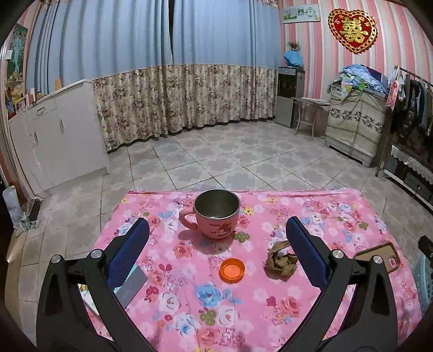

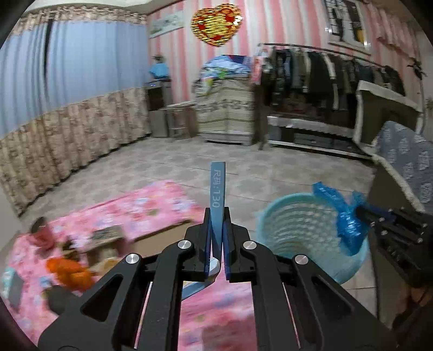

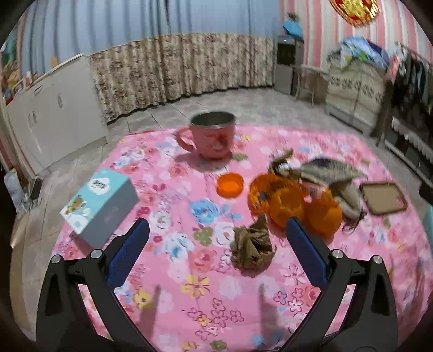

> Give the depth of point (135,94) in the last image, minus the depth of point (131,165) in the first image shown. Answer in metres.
0.25 meters
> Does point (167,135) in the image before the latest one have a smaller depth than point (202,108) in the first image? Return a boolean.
False
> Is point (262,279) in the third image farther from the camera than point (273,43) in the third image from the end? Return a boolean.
False
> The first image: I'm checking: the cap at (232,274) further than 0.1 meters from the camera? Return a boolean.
True
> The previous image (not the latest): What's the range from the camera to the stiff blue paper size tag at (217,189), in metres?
0.10 meters
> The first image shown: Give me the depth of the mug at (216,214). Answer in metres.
0.31 meters
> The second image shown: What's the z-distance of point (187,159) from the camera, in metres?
1.86 meters
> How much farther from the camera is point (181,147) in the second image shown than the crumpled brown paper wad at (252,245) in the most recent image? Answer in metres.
2.11 meters
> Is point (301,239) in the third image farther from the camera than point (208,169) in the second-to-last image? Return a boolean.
False
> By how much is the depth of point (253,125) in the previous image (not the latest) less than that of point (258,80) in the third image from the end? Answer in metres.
0.31 meters
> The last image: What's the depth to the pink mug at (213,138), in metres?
0.26 meters
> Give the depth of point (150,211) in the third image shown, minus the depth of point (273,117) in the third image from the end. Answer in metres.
-2.69 meters
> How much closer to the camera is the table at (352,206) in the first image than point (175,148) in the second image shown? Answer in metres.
1.89 meters
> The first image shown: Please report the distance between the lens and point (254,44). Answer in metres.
2.02 meters
